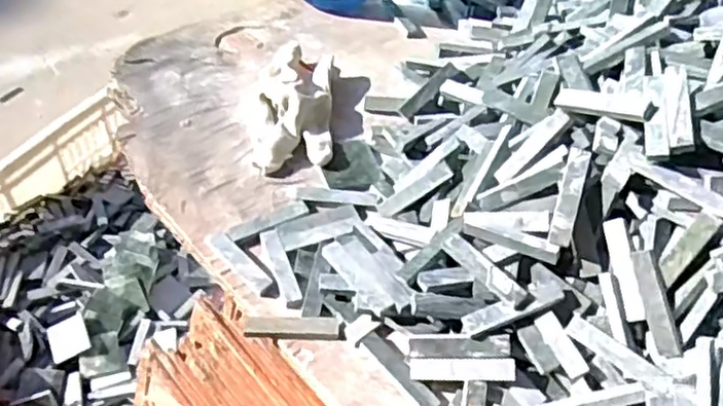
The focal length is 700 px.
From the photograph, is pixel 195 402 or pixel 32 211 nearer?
pixel 195 402

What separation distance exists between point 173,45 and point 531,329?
381 mm

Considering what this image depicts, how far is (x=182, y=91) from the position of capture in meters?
0.574

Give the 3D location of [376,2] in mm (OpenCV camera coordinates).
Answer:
(15, -201, 700)

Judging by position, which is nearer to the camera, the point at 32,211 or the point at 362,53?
the point at 362,53

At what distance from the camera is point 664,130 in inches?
16.29

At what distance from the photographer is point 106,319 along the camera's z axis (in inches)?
32.90

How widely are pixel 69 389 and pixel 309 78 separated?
47.1 centimetres

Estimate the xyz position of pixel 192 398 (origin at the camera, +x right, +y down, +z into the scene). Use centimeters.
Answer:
(-14.5, 16.7, 60.3)

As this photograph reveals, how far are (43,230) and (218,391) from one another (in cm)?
40.1

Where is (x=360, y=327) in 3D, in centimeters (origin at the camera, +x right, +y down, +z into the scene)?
(-0.1, 8.2, 46.7)

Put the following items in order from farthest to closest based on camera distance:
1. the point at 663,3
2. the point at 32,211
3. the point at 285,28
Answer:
the point at 32,211, the point at 285,28, the point at 663,3

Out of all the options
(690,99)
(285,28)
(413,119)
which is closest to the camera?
(690,99)

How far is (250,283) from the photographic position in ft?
1.558

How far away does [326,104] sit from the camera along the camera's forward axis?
57.9 cm

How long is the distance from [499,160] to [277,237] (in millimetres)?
164

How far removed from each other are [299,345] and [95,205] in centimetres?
57.2

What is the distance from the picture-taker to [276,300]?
0.476 metres

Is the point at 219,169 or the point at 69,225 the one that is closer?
the point at 219,169

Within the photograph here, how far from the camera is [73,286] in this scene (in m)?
0.848

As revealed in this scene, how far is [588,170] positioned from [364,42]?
11.82 inches

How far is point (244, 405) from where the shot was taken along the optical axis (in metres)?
0.607

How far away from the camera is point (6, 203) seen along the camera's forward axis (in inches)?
33.70
